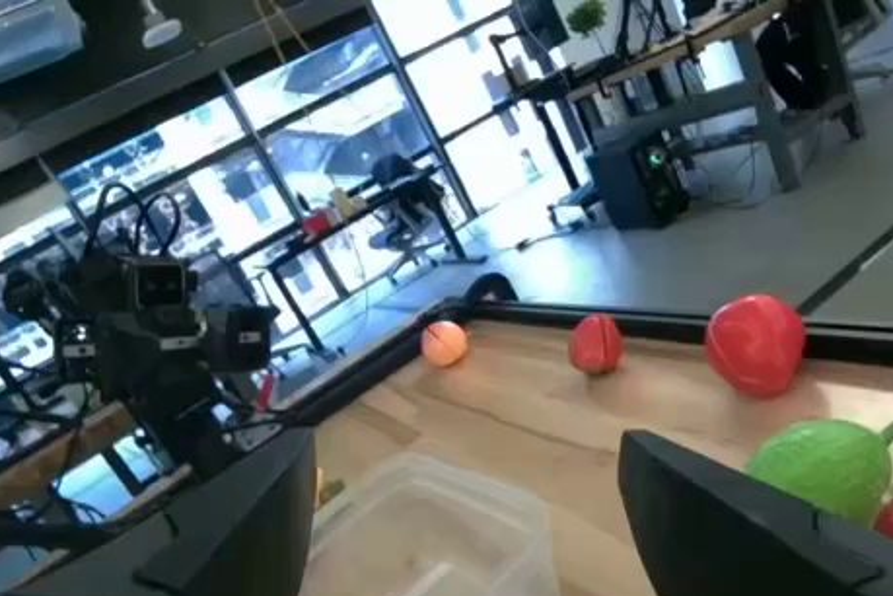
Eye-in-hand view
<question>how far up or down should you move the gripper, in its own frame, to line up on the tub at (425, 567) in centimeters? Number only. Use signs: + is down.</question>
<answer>22.8</answer>
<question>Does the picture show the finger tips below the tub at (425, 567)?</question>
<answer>no</answer>
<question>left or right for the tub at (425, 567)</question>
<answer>left</answer>
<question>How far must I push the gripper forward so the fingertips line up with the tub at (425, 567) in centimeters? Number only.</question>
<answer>24.8</answer>
